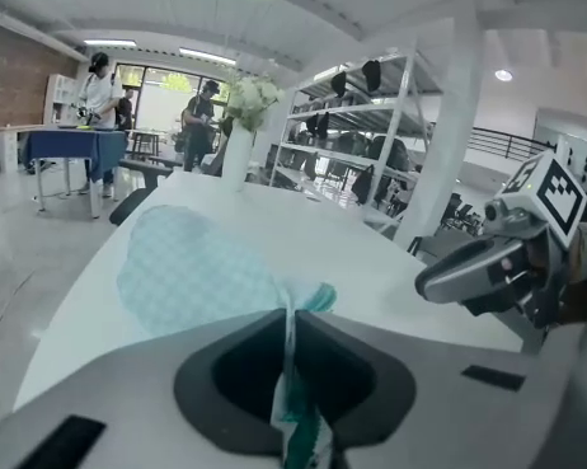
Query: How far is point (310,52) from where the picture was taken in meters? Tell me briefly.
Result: In this image, the depth of point (310,52) is roughly 2.71 m.
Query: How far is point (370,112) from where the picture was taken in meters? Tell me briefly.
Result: In this image, the depth of point (370,112) is roughly 1.32 m.
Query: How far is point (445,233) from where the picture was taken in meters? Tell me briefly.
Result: In this image, the depth of point (445,233) is roughly 1.32 m.
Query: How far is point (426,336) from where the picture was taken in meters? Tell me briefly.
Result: In this image, the depth of point (426,336) is roughly 0.20 m.
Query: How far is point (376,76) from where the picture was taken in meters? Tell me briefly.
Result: In this image, the depth of point (376,76) is roughly 1.12 m.
